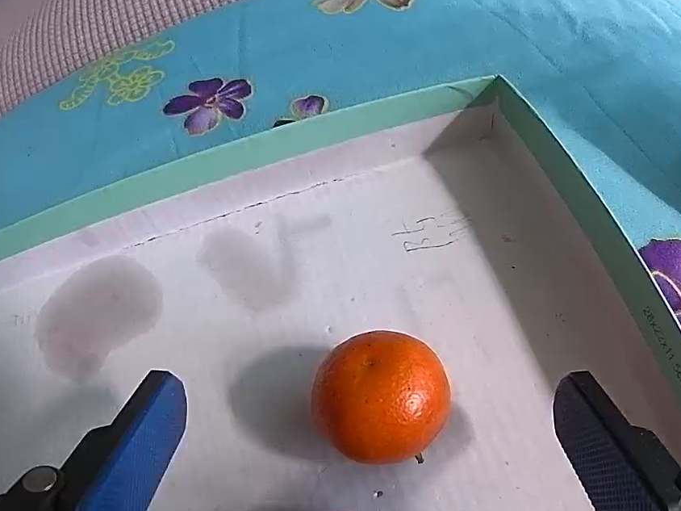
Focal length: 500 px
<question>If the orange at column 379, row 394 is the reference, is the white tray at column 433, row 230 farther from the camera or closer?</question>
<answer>Farther</answer>
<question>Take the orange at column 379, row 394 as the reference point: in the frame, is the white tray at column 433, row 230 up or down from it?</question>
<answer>Up</answer>
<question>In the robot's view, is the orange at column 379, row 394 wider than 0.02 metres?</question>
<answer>Yes</answer>
